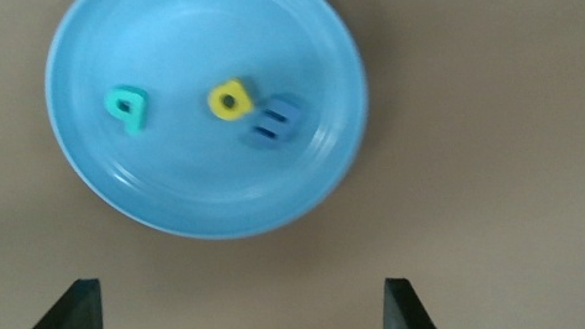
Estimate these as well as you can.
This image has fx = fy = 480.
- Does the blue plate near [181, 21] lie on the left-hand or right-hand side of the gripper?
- left
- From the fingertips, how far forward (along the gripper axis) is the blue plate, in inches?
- 5.6 inches
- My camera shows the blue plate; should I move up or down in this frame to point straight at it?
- up
